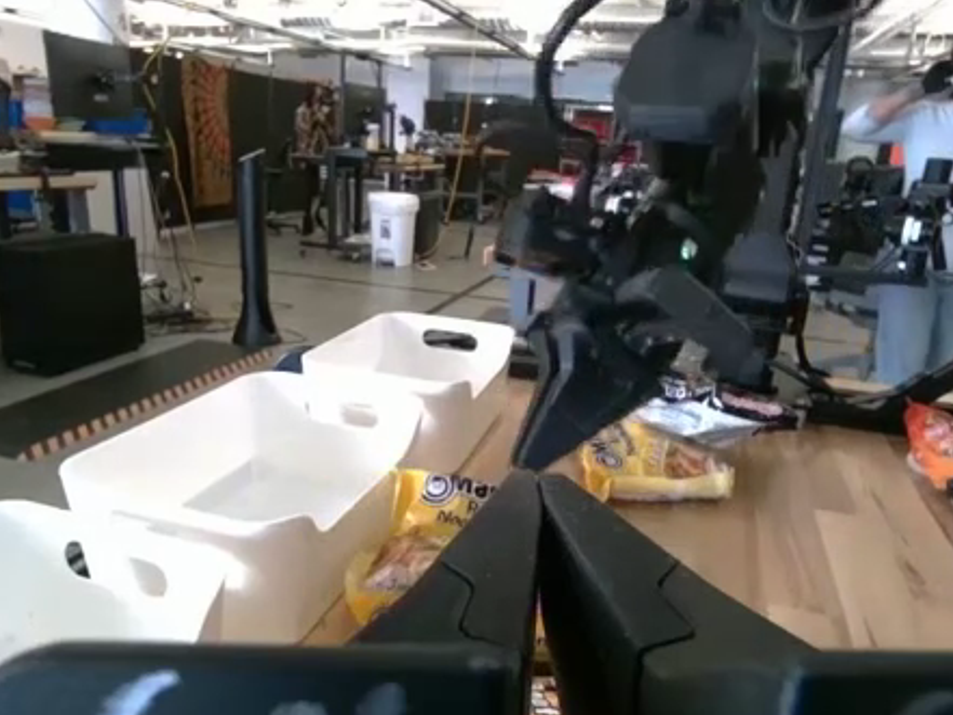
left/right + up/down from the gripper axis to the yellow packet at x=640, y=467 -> Move 11.0 centimetres right and 18.4 centimetres down.
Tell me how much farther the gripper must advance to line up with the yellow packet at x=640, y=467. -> I'd say 38.1 centimetres.
